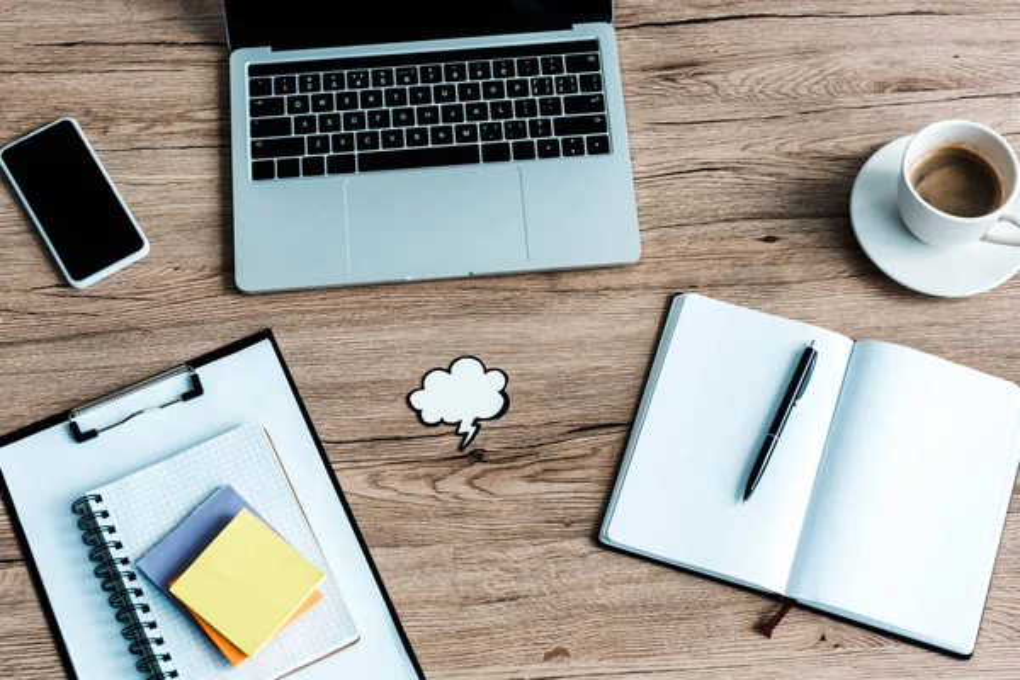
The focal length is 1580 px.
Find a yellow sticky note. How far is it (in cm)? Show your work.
Pixel: (247, 583)
Edges: (186, 604), (308, 561)
Span in the image = √((308 − 186)² + (604 − 561)²) = 129 px
Real span ≈ 8.9 cm
Depth = focal length × real span / span in the image = 1580 × 8.9 / 129 = 109.0 cm
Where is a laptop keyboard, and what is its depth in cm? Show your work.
Pixel: (425, 109)
Edges: (252, 123), (602, 96)
Span in the image = √((602 − 252)² + (123 − 96)²) = 351 px
Real span ≈ 27.1 cm
Depth = focal length × real span / span in the image = 1580 × 27.1 / 351 = 122.0 cm
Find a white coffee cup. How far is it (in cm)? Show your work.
Pixel: (951, 223)
Edges: (944, 121), (974, 240)
Span in the image = √((974 − 944)² + (240 − 121)²) = 123 px
Real span ≈ 9.0 cm
Depth = focal length × real span / span in the image = 1580 × 9.0 / 123 = 115.6 cm
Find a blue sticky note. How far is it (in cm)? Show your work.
Pixel: (192, 539)
Edges: (150, 578), (238, 493)
Span in the image = √((238 − 150)² + (578 − 493)²) = 122 px
Real span ≈ 8.6 cm
Depth = focal length × real span / span in the image = 1580 × 8.6 / 122 = 111.4 cm
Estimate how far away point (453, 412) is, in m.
1.165
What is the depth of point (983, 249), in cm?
118.3
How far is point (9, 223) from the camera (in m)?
1.210
